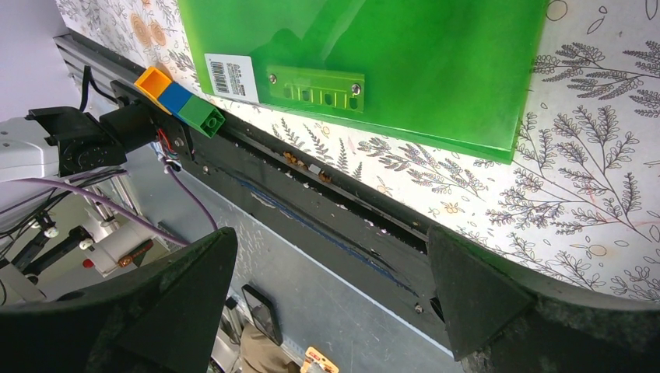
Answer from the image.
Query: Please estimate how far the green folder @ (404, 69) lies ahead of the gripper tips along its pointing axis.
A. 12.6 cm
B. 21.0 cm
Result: A
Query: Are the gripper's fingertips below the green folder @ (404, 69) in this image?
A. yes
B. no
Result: A
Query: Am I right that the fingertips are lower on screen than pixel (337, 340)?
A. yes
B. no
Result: B
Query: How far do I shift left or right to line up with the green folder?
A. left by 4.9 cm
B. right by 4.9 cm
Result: B
